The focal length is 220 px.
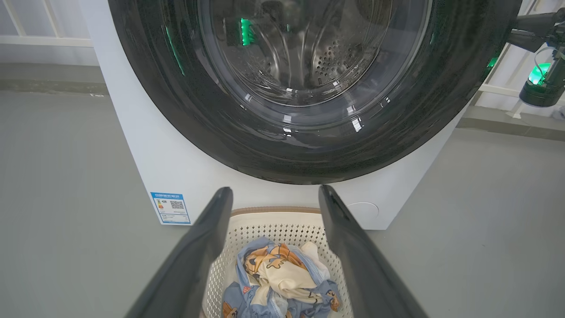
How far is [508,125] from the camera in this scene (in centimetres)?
118.5

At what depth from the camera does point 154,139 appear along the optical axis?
362 mm

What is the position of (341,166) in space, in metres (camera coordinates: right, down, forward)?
(0.100, 0.019, 0.367)

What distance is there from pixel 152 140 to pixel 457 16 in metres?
0.461

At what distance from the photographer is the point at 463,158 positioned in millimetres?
939

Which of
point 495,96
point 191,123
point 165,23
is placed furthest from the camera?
point 495,96

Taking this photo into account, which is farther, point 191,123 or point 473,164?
point 473,164

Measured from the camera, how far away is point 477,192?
76.4 cm

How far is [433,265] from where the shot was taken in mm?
521

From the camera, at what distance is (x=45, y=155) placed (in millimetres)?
656

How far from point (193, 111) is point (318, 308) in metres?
0.400

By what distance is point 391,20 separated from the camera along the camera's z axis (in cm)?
29.2

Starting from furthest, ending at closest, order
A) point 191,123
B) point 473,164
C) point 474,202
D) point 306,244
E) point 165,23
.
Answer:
point 473,164 → point 474,202 → point 306,244 → point 191,123 → point 165,23

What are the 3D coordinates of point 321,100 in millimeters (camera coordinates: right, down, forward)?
(68, -94, 376)

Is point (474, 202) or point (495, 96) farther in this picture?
point (495, 96)

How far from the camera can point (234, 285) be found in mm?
398

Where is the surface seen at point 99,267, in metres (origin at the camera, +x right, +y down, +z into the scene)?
(-0.372, 0.230, 0.428)

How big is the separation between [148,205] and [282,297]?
0.416m

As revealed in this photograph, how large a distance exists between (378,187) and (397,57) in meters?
0.261

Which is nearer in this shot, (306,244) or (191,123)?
(191,123)

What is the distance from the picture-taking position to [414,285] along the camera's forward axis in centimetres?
47.8

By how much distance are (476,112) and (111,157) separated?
5.908ft

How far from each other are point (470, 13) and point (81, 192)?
86.7 cm
